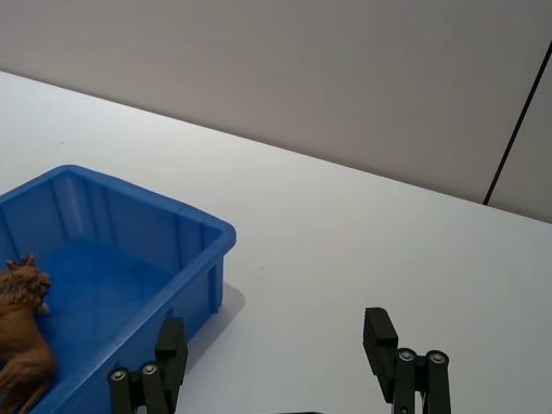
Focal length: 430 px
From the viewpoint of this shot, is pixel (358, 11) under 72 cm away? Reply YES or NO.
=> YES
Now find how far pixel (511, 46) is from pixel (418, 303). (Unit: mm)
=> 261
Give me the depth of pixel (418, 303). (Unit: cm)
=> 35.9
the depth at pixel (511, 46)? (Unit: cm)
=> 41.1
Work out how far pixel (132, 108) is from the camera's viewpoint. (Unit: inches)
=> 25.1
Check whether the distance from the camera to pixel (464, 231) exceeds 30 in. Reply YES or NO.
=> NO
